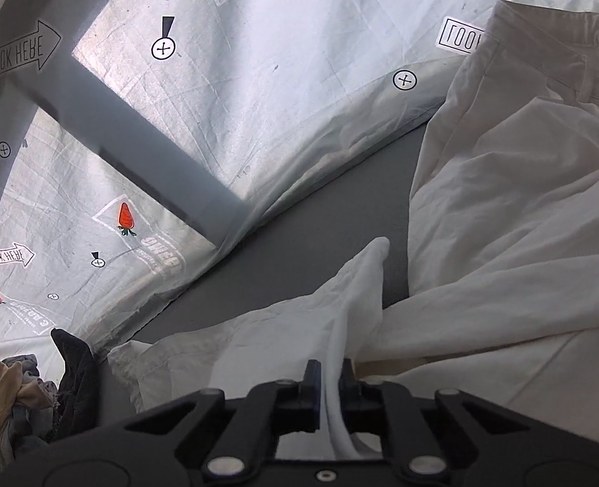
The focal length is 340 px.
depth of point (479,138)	0.26 m
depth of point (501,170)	0.24 m
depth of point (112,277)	0.59 m
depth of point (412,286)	0.24 m
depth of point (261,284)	0.42 m
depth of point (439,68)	0.37 m
